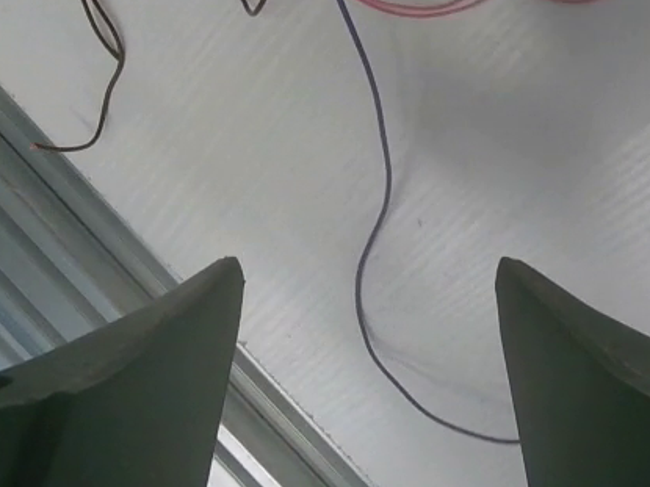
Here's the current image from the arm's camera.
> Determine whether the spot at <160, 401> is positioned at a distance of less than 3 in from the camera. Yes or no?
No
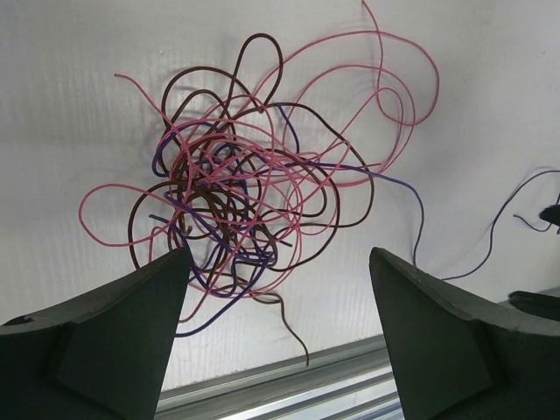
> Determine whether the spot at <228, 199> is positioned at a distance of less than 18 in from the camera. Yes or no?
Yes
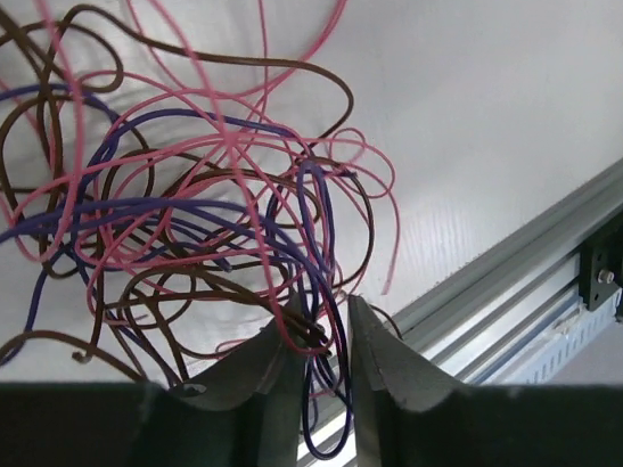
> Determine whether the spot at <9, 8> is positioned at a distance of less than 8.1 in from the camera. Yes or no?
Yes
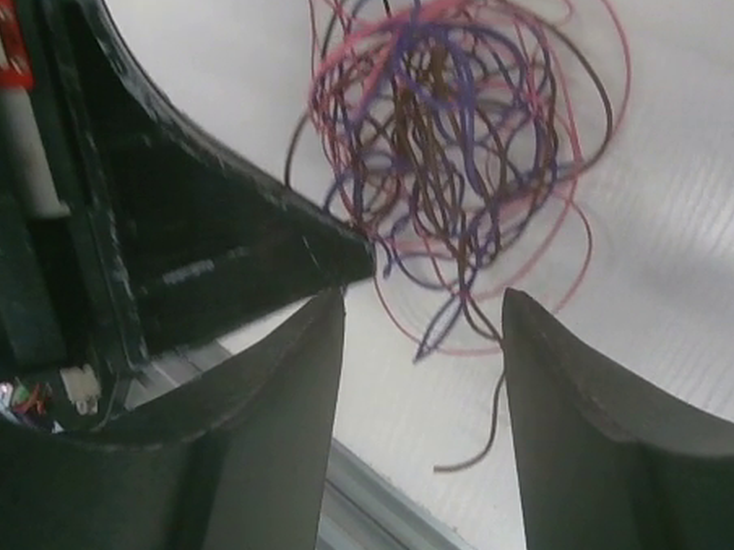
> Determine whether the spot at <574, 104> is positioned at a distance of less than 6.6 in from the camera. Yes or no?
No
